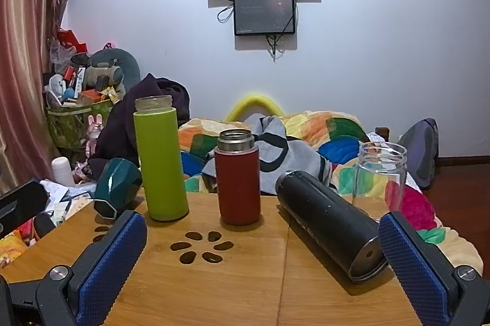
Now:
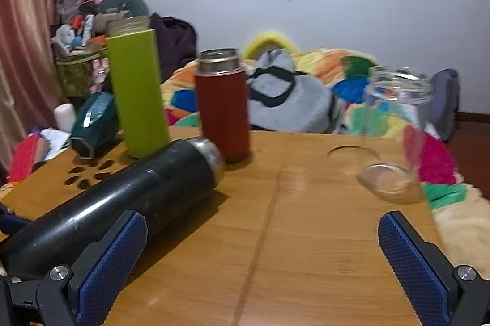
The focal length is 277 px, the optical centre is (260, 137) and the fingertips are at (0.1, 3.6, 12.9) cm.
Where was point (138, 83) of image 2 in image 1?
[162, 157]
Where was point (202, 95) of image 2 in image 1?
[221, 170]
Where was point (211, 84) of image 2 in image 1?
[229, 161]
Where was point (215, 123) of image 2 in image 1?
[231, 194]
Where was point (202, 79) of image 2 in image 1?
[222, 156]
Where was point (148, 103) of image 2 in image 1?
[170, 175]
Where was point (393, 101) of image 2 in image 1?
[377, 163]
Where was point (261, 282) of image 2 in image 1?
[288, 314]
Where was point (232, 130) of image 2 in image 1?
[246, 199]
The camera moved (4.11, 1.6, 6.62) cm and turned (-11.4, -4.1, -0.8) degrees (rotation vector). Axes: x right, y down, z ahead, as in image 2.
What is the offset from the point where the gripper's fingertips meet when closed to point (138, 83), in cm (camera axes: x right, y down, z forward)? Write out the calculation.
Match in image 1: (162, 157)
Lens distortion: too large to triangulate
Depth by eye ≈ 30.6 cm
Right of the camera ≈ -14.7 cm
Down from the camera ≈ -6.5 cm
Offset = (right, down, depth) - fingertips = (-14.7, -6.5, 30.6) - (0.1, 3.6, 12.9) = (-14.8, -10.1, 17.7) cm
Between the fingers? no
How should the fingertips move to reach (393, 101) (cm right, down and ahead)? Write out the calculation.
Match in image 1: (377, 163)
Lens distortion: too large to triangulate
Depth by eye ≈ 22.6 cm
Right of the camera ≈ 11.9 cm
Down from the camera ≈ -3.2 cm
Offset = (right, down, depth) - fingertips = (11.9, -3.2, 22.6) - (0.1, 3.6, 12.9) = (11.8, -6.8, 9.7) cm
Between the fingers? no
